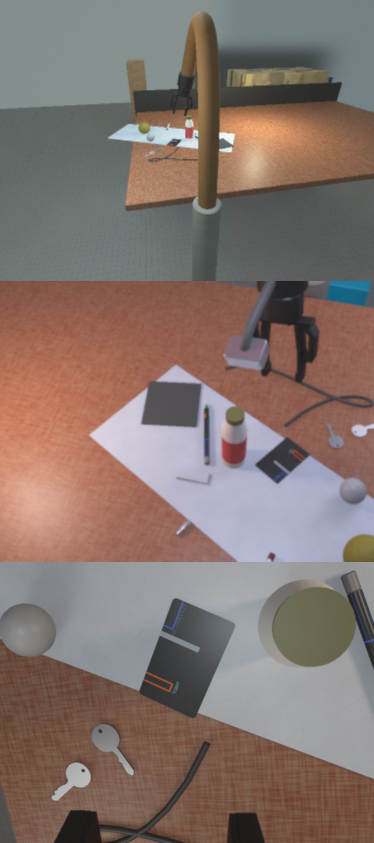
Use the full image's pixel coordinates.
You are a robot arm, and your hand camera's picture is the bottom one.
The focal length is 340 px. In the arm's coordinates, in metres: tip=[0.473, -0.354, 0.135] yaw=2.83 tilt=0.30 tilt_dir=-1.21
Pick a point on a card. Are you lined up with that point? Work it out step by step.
Card: pixel (185, 657)
Going straight down, the gripper lands at: (220, 708)
Gap right in the picture ≈ -0.029 m
Gap up in the picture ≈ 0.041 m
Picture right, in the arm's axes = (cos(yaw), sin(yaw)) = (cos(2.83), sin(2.83)) = (-0.952, 0.307)
Picture up, in the arm's axes = (-sin(yaw), cos(yaw)) = (-0.307, -0.952)
Move = gap right * picture right + gap up * picture up = -0.029 * (-0.952, 0.307) + 0.041 * (-0.307, -0.952) = (0.015, -0.048) m
Target = tip + move = (0.473, -0.354) + (0.015, -0.048) = (0.488, -0.402) m
Distance to move = sqrt(0.015^2 + (-0.048)^2) = 0.050 m
Lined up (within 0.02 m)? 0.050 >= 0.02, so no
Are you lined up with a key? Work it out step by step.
Key: pixel (110, 743)
Going straight down, the gripper lands at: (220, 708)
Gap right in the picture ≈ -0.099 m
Gap up in the picture ≈ -0.039 m
Picture right, in the arm's axes = (cos(yaw), sin(yaw)) = (cos(2.83), sin(2.83)) = (-0.952, 0.307)
Picture up, in the arm's axes = (-sin(yaw), cos(yaw)) = (-0.307, -0.952)
Move = gap right * picture right + gap up * picture up = -0.099 * (-0.952, 0.307) + (-0.039) * (-0.307, -0.952) = (0.106, 0.007) m
Target = tip + move = (0.473, -0.354) + (0.106, 0.007) = (0.579, -0.347) m
Distance to move = sqrt(0.106^2 + 0.007^2) = 0.106 m
Lined up (within 0.02 m)? 0.106 >= 0.02, so no
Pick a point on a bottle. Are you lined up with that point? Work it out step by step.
Bottle: pixel (306, 624)
Going straight down, the gripper lands at: (220, 708)
Gap right in the picture ≈ 0.047 m
Gap up in the picture ≈ 0.072 m
Picture right, in the arm's axes = (cos(yaw), sin(yaw)) = (cos(2.83), sin(2.83)) = (-0.952, 0.307)
Picture up, in the arm's axes = (-sin(yaw), cos(yaw)) = (-0.307, -0.952)
Move = gap right * picture right + gap up * picture up = 0.047 * (-0.952, 0.307) + 0.072 * (-0.307, -0.952) = (-0.067, -0.054) m
Target = tip + move = (0.473, -0.354) + (-0.067, -0.054) = (0.406, -0.408) m
Distance to move = sqrt((-0.067)^2 + (-0.054)^2) = 0.086 m
Lined up (within 0.02 m)? 0.086 >= 0.02, so no
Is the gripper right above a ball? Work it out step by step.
Ball: pixel (27, 630)
Going straight down, the gripper lands at: (220, 708)
Gap right in the picture ≈ -0.145 m
Gap up in the picture ≈ 0.064 m
Picture right, in the arm's axes = (cos(yaw), sin(yaw)) = (cos(2.83), sin(2.83)) = (-0.952, 0.307)
Picture up, in the arm's axes = (-sin(yaw), cos(yaw)) = (-0.307, -0.952)
Move = gap right * picture right + gap up * picture up = -0.145 * (-0.952, 0.307) + 0.064 * (-0.307, -0.952) = (0.118, -0.105) m
Target = tip + move = (0.473, -0.354) + (0.118, -0.105) = (0.591, -0.459) m
Distance to move = sqrt(0.118^2 + (-0.105)^2) = 0.158 m
Lined up (within 0.02 m)? 0.158 >= 0.02, so no
